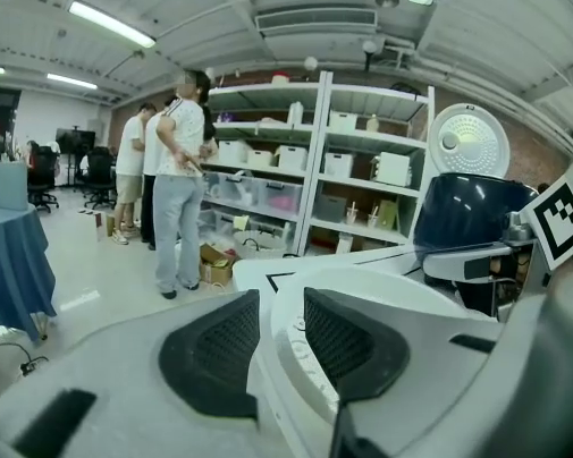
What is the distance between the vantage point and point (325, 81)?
1189 millimetres

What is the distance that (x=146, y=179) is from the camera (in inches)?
55.62

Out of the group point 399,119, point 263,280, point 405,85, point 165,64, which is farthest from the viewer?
point 165,64

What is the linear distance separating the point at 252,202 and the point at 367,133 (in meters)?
1.212

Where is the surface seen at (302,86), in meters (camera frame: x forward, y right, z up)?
(1.254, 0.160, 1.295)

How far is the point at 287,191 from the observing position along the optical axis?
58.20 inches

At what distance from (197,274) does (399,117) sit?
98.02 inches

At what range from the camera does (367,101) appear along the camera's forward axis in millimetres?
1302

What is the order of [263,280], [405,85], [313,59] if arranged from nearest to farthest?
[263,280] → [405,85] → [313,59]

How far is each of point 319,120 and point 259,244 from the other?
4.048ft

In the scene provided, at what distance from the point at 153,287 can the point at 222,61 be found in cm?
342.3

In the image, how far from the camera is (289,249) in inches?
66.23

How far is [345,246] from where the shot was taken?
60.77 inches

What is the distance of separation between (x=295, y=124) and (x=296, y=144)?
1.841ft

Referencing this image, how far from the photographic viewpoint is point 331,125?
1.312 metres

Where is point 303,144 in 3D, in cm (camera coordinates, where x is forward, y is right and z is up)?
(185.9, 20.8, 98.9)

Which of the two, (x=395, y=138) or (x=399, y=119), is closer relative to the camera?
(x=395, y=138)

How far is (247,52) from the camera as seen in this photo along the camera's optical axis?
177.2 centimetres

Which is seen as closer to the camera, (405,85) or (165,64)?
(405,85)

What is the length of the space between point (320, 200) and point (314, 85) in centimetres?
106.4

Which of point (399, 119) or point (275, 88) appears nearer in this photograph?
point (275, 88)

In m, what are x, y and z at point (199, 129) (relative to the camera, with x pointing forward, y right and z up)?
(0.869, -0.538, 0.599)

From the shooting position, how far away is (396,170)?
1.258 m
